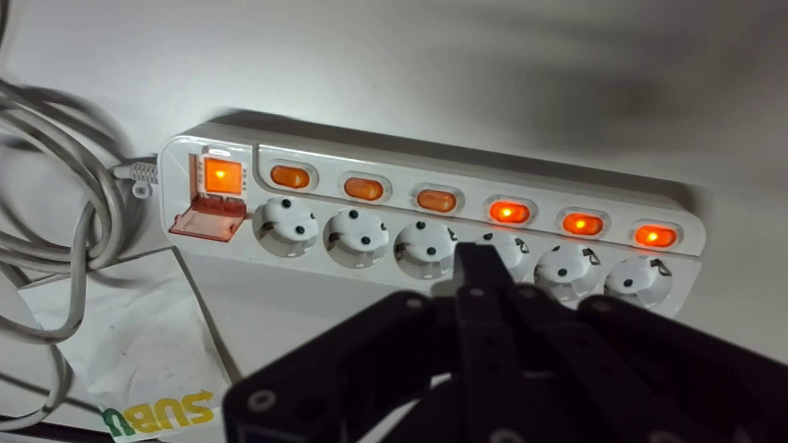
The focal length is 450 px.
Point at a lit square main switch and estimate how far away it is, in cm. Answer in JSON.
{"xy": [223, 176], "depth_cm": 26.0}
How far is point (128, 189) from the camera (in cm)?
30.3
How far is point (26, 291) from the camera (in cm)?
33.3
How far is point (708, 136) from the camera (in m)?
0.270
